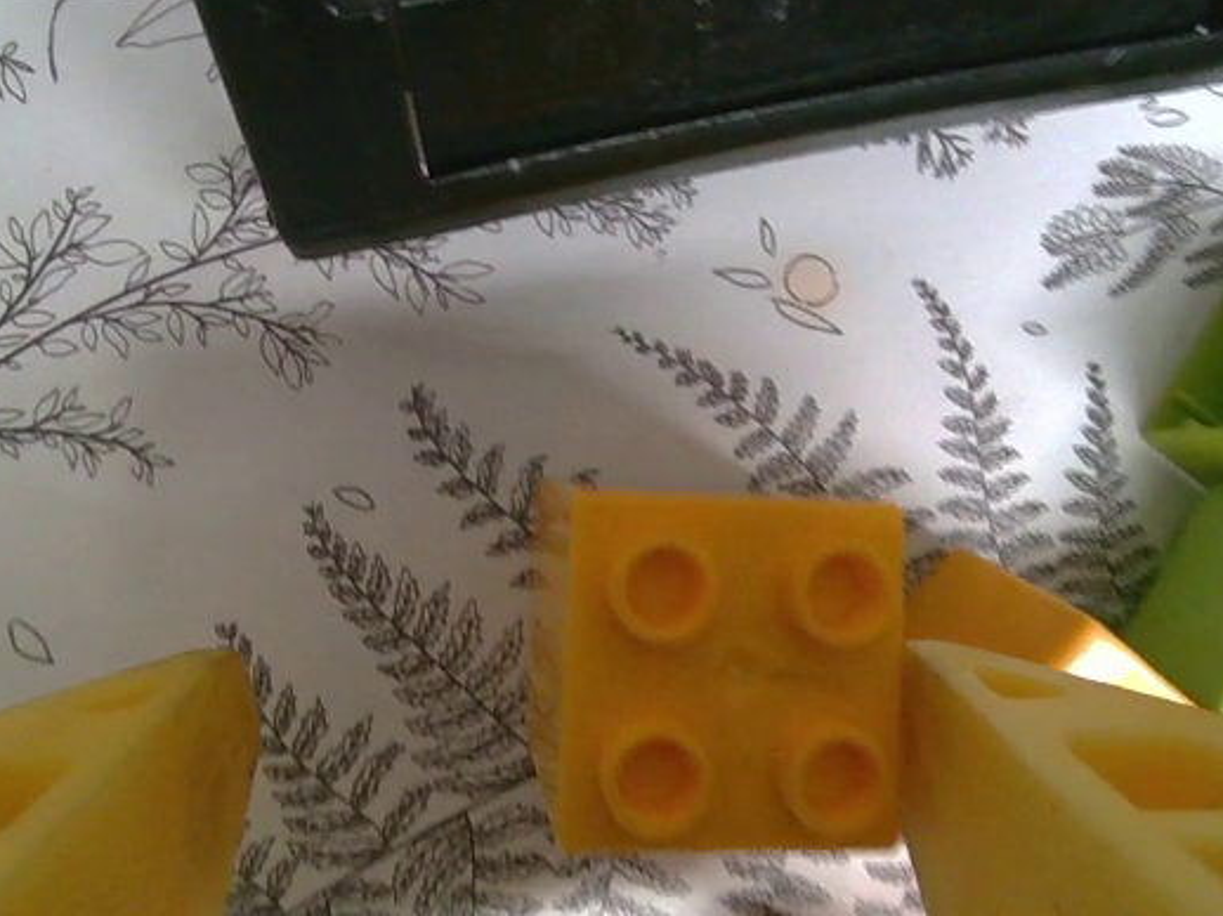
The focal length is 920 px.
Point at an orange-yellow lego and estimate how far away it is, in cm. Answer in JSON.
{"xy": [714, 709], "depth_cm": 8.1}
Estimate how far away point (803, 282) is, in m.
0.127
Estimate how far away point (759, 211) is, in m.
0.127
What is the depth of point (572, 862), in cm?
11.6
